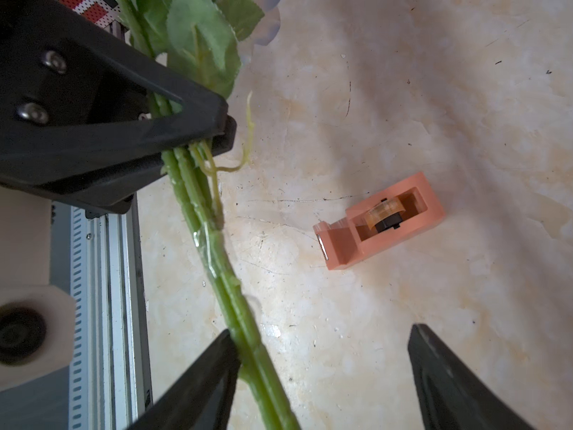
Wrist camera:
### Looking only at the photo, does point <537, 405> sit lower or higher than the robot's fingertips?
Point <537, 405> is lower in the photo.

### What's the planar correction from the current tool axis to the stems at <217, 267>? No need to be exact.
Shift 4 centimetres to the left and 3 centimetres up.

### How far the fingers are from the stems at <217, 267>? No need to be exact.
The stems at <217, 267> is 5 centimetres away.

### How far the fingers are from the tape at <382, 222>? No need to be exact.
The tape at <382, 222> is 14 centimetres away.

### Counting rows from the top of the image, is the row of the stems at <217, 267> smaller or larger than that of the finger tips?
The row number is smaller for the stems at <217, 267>.

